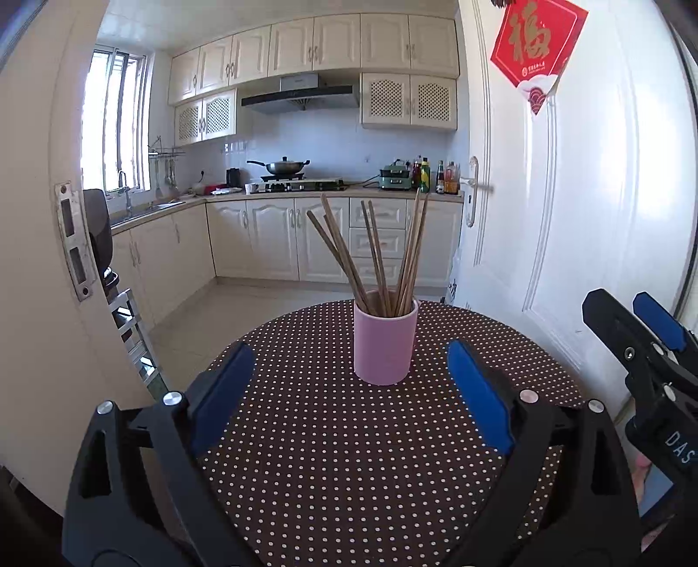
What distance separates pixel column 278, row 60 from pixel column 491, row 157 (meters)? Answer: Approximately 1.76 m
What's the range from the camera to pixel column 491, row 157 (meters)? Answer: Approximately 0.66 m
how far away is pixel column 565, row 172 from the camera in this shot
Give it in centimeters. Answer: Approximately 37 cm
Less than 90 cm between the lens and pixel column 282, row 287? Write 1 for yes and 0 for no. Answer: 0
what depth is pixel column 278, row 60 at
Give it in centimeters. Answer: Approximately 150 cm
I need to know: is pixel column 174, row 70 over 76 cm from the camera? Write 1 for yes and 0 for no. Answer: 1
